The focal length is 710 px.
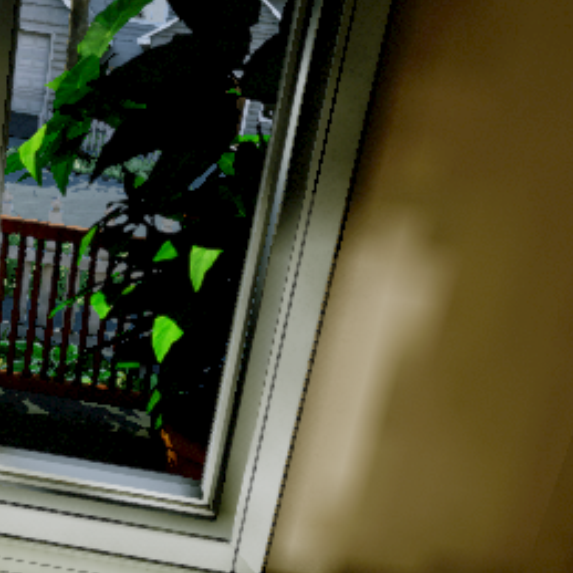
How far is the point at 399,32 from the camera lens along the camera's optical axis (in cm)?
120

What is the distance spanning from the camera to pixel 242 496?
4.53 feet

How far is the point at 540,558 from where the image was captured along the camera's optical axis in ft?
4.95

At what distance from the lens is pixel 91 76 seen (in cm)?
235

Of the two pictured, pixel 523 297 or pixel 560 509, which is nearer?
pixel 523 297

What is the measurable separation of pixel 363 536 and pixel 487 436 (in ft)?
0.99

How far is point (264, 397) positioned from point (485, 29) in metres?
0.71

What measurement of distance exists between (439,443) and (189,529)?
50cm

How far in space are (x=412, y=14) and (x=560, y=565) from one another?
107 centimetres

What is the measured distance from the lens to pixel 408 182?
1.27m

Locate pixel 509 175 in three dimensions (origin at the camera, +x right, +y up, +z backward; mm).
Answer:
(353, 186, -1294)

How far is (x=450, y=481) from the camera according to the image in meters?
1.44

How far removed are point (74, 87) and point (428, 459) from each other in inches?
65.4

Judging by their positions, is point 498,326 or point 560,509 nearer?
point 498,326

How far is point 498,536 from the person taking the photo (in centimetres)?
149

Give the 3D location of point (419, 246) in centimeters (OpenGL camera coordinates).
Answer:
(21, 7, -131)

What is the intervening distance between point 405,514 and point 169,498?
455 mm

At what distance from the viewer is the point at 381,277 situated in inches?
51.6

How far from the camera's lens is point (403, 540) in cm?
146

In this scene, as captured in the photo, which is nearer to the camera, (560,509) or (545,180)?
(545,180)

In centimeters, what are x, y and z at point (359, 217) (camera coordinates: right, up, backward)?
(11, 12, -128)
